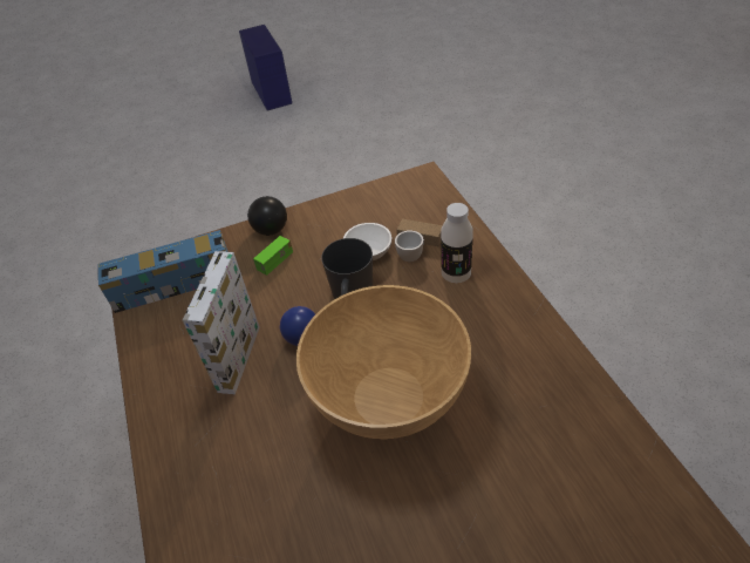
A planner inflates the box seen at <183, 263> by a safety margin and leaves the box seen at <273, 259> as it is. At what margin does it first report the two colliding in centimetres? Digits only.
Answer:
3.7
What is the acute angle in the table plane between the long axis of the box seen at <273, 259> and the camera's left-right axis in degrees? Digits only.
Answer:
53
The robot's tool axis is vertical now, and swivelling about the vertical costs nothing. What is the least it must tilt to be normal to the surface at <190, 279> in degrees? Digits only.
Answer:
90
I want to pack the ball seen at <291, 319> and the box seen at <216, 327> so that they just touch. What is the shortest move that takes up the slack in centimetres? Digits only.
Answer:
4.2
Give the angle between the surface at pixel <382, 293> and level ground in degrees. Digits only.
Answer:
81
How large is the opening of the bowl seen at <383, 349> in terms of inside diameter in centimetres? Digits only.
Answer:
20.4
